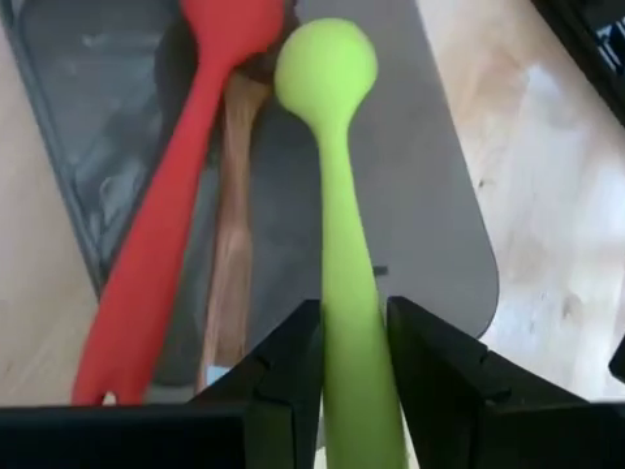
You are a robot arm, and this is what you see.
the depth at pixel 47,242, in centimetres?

15.0 centimetres

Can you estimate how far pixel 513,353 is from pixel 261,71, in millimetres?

237 millimetres

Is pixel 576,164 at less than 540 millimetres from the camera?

Yes

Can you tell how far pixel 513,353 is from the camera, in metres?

0.276 metres

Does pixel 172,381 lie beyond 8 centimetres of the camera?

Yes

